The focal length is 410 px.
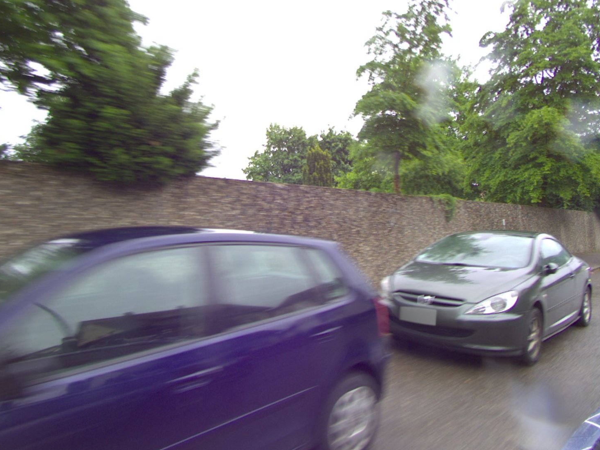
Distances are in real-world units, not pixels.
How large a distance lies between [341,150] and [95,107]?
46901mm

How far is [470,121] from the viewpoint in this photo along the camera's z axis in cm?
1927

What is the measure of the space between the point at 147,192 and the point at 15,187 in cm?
167

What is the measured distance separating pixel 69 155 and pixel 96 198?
0.66 metres

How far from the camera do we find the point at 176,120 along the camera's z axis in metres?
5.41

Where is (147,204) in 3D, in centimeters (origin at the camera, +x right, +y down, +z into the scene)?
(-223, -29, 582)

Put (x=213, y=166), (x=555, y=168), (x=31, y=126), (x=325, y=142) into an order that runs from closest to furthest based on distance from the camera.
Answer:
(x=31, y=126) → (x=213, y=166) → (x=555, y=168) → (x=325, y=142)

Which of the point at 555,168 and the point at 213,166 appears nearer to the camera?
the point at 213,166

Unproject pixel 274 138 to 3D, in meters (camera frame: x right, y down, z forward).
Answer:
(-3.01, -9.58, 46.80)

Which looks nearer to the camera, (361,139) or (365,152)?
(361,139)

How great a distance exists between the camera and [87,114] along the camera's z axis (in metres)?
4.99

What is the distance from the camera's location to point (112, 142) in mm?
5004

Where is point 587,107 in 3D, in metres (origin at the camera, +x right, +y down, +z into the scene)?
(12.49, -4.96, 18.78)

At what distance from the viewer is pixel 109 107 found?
181 inches

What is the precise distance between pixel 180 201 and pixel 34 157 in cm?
203

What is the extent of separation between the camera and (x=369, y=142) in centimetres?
1001

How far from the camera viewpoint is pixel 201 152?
20.1 ft

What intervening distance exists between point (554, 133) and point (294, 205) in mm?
14326

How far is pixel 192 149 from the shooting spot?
6.29 metres

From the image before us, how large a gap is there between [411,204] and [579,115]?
520 inches

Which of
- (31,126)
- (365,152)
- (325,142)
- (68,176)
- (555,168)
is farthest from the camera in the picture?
(325,142)

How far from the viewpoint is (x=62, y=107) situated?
459cm

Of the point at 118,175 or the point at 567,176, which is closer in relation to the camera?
the point at 118,175
